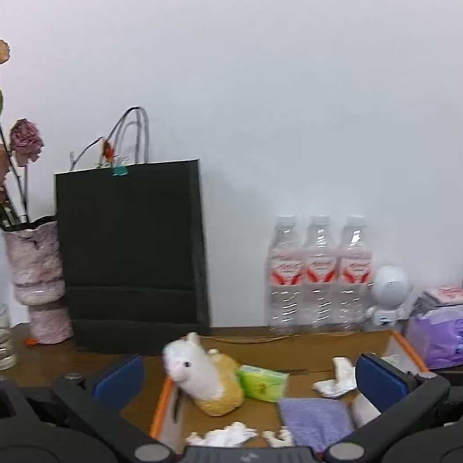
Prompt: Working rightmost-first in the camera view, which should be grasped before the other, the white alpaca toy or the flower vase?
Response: the white alpaca toy

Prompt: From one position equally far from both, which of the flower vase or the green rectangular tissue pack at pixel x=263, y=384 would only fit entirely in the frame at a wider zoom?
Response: the flower vase

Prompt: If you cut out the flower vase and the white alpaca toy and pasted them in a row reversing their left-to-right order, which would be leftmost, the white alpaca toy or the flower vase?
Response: the white alpaca toy

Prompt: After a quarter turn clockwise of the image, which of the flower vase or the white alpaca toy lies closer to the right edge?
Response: the flower vase

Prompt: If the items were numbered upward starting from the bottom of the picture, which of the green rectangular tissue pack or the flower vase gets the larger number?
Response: the flower vase

